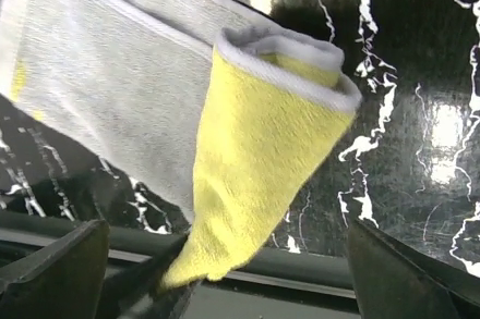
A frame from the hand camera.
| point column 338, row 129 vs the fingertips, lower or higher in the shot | Higher. |
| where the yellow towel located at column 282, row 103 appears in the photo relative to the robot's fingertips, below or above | Above. |
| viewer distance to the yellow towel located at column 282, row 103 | 17 centimetres. |
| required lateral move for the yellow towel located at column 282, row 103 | Right. |
